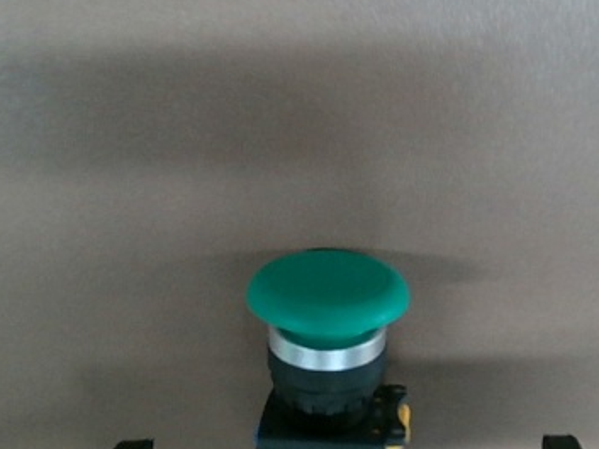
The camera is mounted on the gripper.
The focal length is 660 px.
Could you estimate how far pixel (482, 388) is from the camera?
17.8 centimetres from the camera.

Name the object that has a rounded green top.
A push button

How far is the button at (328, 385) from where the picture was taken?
Somewhere near 15.8 centimetres.

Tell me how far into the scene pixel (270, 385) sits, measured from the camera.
I'd say 18.7 centimetres.

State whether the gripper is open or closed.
Open

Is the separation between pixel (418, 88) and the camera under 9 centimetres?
nope

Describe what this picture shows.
A green mushroom-head push button with a silver ring and a black base sits on a plain greyish-brown surface, with dark gripper tips at the bottom edge.

